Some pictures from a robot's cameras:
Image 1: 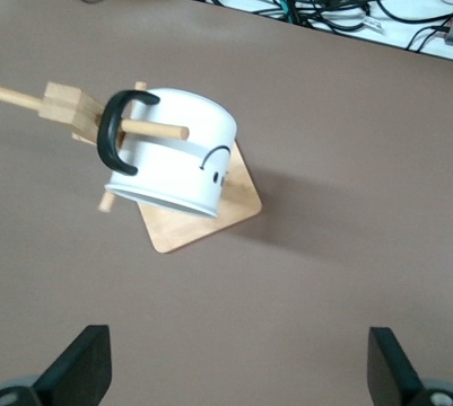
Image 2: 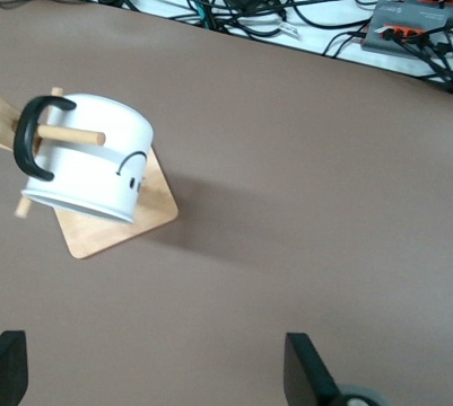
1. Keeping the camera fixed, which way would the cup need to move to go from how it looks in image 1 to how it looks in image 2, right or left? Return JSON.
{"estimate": "left"}
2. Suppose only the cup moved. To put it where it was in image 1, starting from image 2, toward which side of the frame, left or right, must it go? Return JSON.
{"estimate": "right"}
